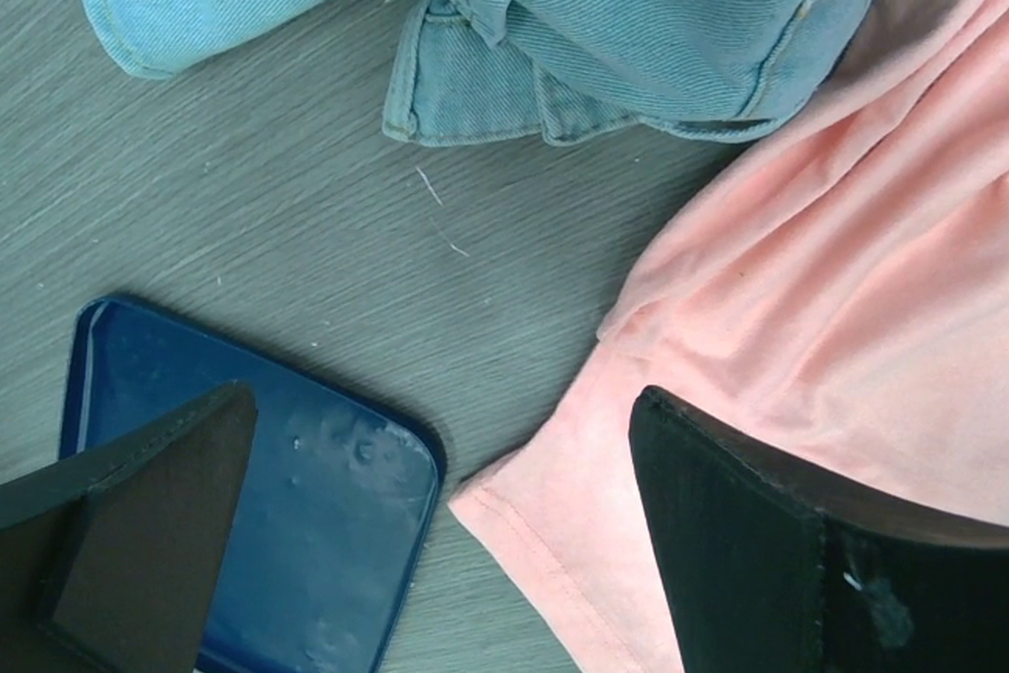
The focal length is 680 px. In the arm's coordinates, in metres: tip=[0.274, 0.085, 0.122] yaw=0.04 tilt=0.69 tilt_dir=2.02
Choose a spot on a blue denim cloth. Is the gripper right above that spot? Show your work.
Blue denim cloth: at (580, 36)
Where the gripper would land: (535, 295)
Offset right in the image ≈ 0.021 m
Offset up in the image ≈ 0.080 m
Image right, in the arm's axes = (cos(yaw), sin(yaw)) = (cos(0.04), sin(0.04)) = (0.999, 0.040)
Image up, in the arm's axes = (-sin(yaw), cos(yaw)) = (-0.040, 0.999)
Move = offset right × image right + offset up × image up = 0.021 × (0.999, 0.040) + 0.080 × (-0.040, 0.999) = (0.018, 0.081) m
Target = tip + move = (0.274, 0.085) + (0.018, 0.081) = (0.292, 0.166) m
Distance to move = √(0.018² + 0.081²) = 0.083 m
Lined up (within 0.02 m)? 0.083 ≥ 0.02, so no
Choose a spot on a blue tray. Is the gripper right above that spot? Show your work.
Blue tray: at (344, 469)
Where the gripper would land: (535, 295)
Offset right in the image ≈ -0.082 m
Offset up in the image ≈ -0.085 m
Image right, in the arm's axes = (cos(yaw), sin(yaw)) = (cos(0.04), sin(0.04)) = (0.999, 0.040)
Image up, in the arm's axes = (-sin(yaw), cos(yaw)) = (-0.040, 0.999)
Move = offset right × image right + offset up × image up = -0.082 × (0.999, 0.040) + (-0.085) × (-0.040, 0.999) = (-0.079, -0.088) m
Target = tip + move = (0.274, 0.085) + (-0.079, -0.088) = (0.195, -0.003) m
Distance to move = √((-0.079)² + (-0.088)²) = 0.118 m
Lined up (within 0.02 m)? 0.118 ≥ 0.02, so no
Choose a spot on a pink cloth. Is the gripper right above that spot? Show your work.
Pink cloth: at (868, 303)
Where the gripper would land: (535, 295)
Offset right in the image ≈ 0.108 m
Offset up in the image ≈ 0.006 m
Image right, in the arm's axes = (cos(yaw), sin(yaw)) = (cos(0.04), sin(0.04)) = (0.999, 0.040)
Image up, in the arm's axes = (-sin(yaw), cos(yaw)) = (-0.040, 0.999)
Move = offset right × image right + offset up × image up = 0.108 × (0.999, 0.040) + 0.006 × (-0.040, 0.999) = (0.108, 0.010) m
Target = tip + move = (0.274, 0.085) + (0.108, 0.010) = (0.382, 0.095) m
Distance to move = √(0.108² + 0.010²) = 0.108 m
Lined up (within 0.02 m)? 0.108 ≥ 0.02, so no
